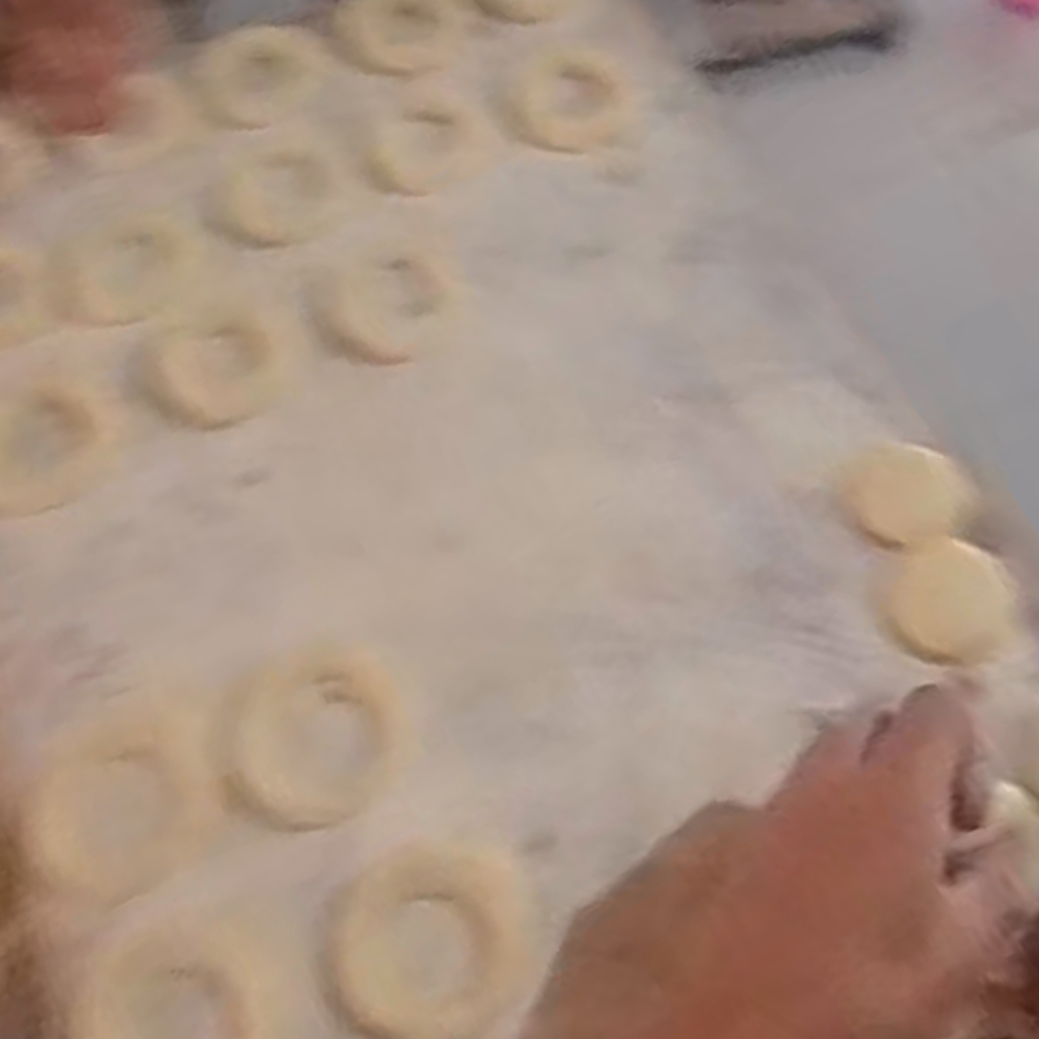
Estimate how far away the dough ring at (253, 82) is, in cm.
65.6
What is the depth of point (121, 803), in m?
0.456
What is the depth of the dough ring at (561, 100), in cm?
64.7
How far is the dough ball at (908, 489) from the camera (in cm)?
52.0
